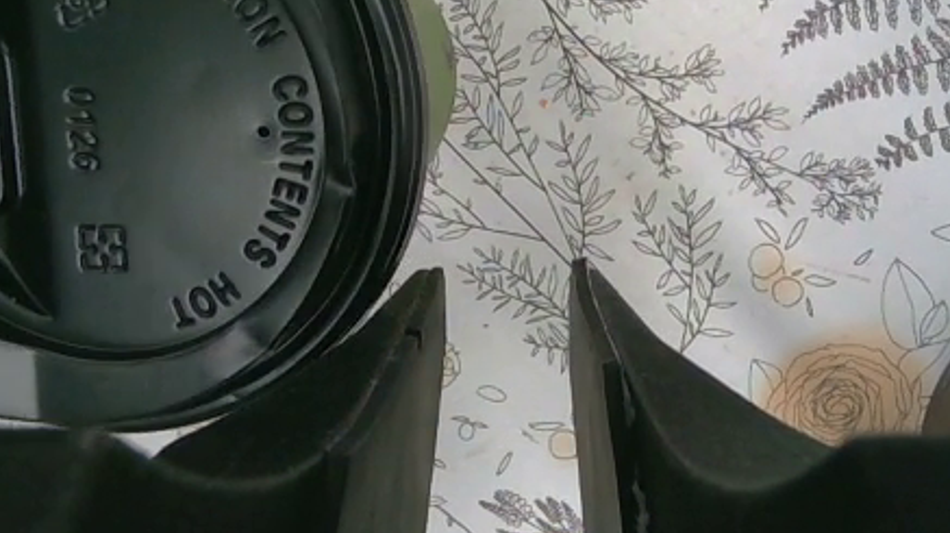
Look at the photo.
The black lid at (125, 125) right of the gripper? Answer yes or no.
No
